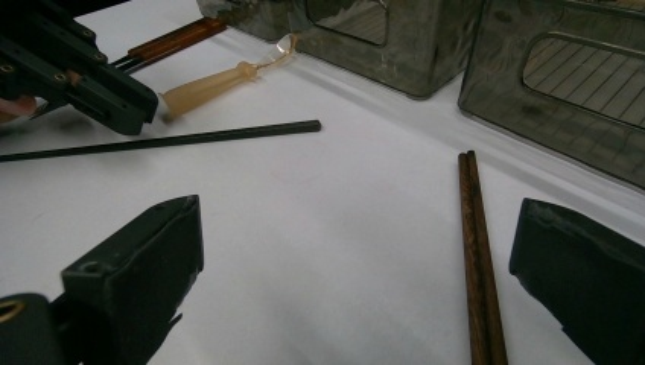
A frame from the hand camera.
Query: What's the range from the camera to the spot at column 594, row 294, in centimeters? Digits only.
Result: 6.4
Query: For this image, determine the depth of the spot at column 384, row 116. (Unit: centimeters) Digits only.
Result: 23.0
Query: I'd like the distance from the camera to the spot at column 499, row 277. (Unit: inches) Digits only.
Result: 5.7
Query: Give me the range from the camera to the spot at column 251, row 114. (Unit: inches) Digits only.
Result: 9.8
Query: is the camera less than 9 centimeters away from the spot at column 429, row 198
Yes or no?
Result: No.
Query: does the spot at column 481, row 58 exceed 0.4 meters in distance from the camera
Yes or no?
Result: No.
